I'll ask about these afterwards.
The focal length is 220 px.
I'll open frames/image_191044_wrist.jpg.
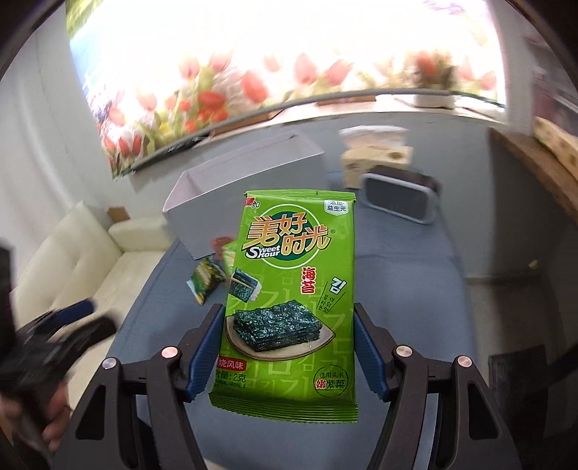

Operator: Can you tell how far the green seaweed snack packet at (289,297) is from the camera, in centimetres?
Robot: About 11.3 cm.
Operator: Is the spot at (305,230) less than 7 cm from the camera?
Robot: No.
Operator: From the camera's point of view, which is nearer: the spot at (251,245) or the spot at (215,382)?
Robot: The spot at (215,382).
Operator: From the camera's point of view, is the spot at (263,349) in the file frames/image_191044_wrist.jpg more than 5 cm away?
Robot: Yes.
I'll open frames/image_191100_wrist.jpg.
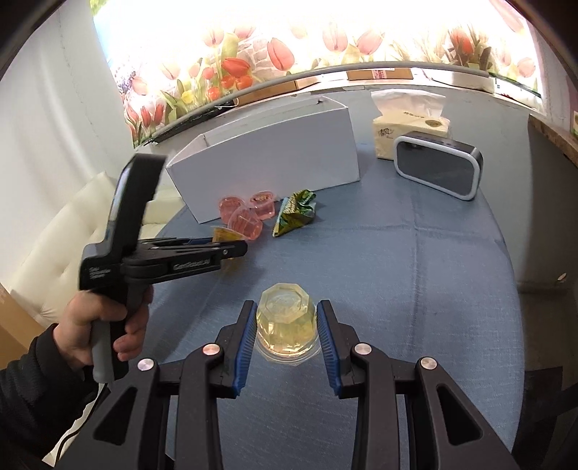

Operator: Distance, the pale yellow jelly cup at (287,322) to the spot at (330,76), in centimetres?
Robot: About 84.4 cm.
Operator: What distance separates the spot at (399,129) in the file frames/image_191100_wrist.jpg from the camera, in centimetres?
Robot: About 29.2 cm.
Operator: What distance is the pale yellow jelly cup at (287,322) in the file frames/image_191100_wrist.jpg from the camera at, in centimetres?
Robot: About 11.1 cm.
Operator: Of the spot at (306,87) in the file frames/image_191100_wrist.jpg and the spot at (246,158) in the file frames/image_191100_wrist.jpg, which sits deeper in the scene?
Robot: The spot at (306,87) in the file frames/image_191100_wrist.jpg.
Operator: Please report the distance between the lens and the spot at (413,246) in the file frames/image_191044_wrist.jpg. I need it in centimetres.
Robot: About 29.5 cm.
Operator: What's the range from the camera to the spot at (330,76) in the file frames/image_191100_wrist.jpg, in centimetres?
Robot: About 61.1 cm.
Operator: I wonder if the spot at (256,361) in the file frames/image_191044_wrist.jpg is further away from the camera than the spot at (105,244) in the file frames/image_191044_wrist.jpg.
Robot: No.
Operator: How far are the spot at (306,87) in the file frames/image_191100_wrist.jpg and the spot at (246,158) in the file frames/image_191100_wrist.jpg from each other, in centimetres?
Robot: About 46.6 cm.
